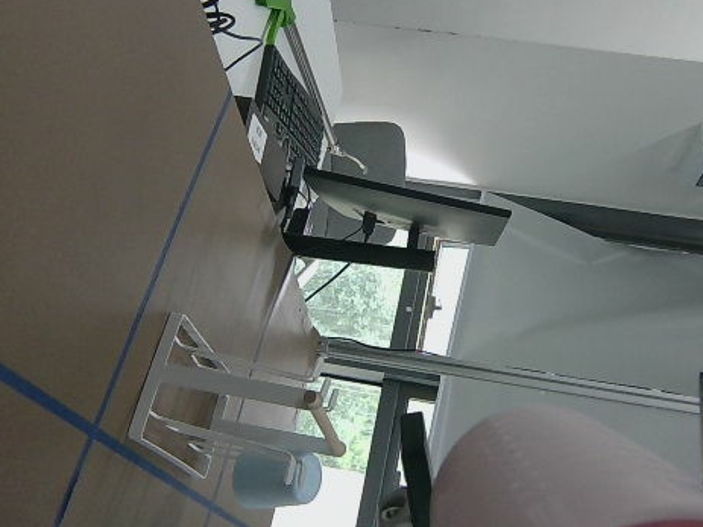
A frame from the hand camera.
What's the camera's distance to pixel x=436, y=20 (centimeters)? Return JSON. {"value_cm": 233.4}
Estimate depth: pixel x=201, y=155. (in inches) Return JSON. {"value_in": 30.1}
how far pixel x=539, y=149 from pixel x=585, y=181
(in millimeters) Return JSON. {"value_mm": 279}
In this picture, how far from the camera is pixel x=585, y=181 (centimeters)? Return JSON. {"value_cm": 288.3}
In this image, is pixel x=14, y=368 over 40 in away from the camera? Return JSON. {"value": false}
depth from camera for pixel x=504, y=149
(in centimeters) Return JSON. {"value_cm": 281.4}
